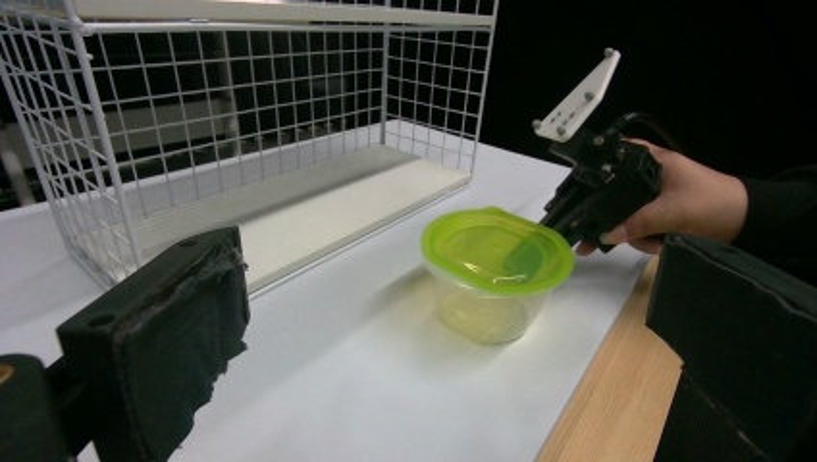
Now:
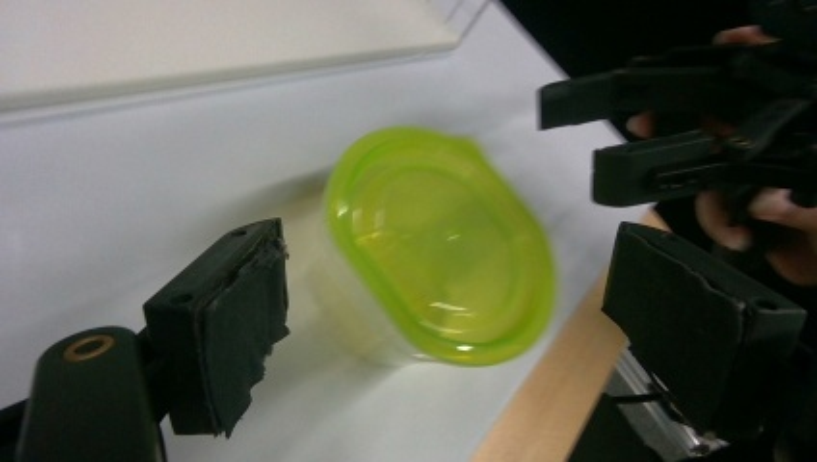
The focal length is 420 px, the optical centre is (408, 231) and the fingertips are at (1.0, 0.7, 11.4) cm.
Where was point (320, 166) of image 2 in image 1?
[416, 264]
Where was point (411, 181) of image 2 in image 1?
[465, 235]
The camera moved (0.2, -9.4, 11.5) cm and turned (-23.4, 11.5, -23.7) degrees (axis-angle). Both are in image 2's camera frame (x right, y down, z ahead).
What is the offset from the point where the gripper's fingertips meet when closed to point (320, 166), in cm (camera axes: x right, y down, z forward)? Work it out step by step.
Match in image 1: (416, 264)
Lens distortion: small
With the camera's turn undone = (416, 264) rotated by (23.4, -11.5, 23.7) degrees = (353, 73)
Parallax in y = 73 − 166 = -93 px
Pixels from centre = 73 − 231 = -158 px
Depth = (focal length × move down − pixels from centre × move ahead) / parallax = (420 × (-9.4) − (-158) × 11.5) / (-93) = (-3948 − (-1817)) / (-93) = -2131 / (-93) = 22.9 cm
Right of the camera = (x − centre x) × depth / focal length = (320 − 408) × 22.9 / 420 = -4.8 cm
Down from the camera = (y − centre y) × depth / focal length = (166 − 231) × 22.9 / 420 = -3.5 cm
Offset = (right, down, depth) − fingertips = (-4.8, -3.5, 22.9) − (1.0, 0.7, 11.4) = (-5.8, -4.2, 11.5) cm
Would the fingertips close on that exact spot? no
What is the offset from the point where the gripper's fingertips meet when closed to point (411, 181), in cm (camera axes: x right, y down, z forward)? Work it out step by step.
Match in image 1: (465, 235)
Lens distortion: small
With the camera's turn undone = (465, 235) rotated by (23.4, -11.5, 23.7) degrees = (413, 66)
Parallax in y = 66 − 181 = -115 px
Pixels from centre = 66 − 231 = -165 px
Depth = (focal length × move down − pixels from centre × move ahead) / parallax = (420 × (-9.4) − (-165) × 11.5) / (-115) = (-3948 − (-1897.5)) / (-115) = -2050.5 / (-115) = 17.8 cm
Right of the camera = (x − centre x) × depth / focal length = (411 − 408) × 17.8 / 420 = 0.1 cm
Down from the camera = (y − centre y) × depth / focal length = (181 − 231) × 17.8 / 420 = -2.1 cm
Offset = (right, down, depth) − fingertips = (0.1, -2.1, 17.8) − (1.0, 0.7, 11.4) = (-0.9, -2.8, 6.4) cm
Would the fingertips close on that exact spot? no
